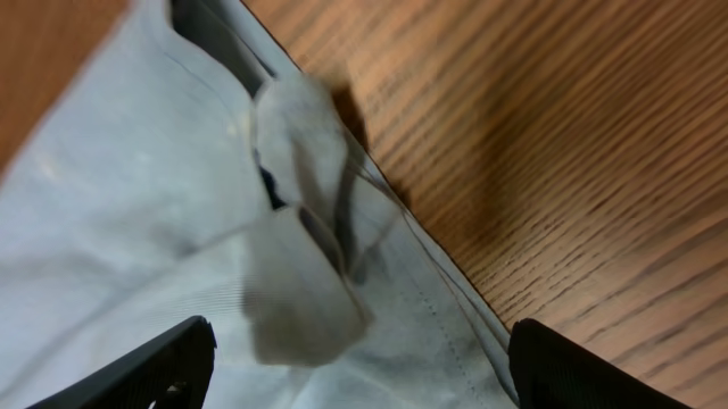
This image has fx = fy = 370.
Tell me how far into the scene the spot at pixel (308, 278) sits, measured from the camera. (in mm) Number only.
125

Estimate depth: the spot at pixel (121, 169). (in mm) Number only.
149

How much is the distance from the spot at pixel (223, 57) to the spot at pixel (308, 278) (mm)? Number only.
82

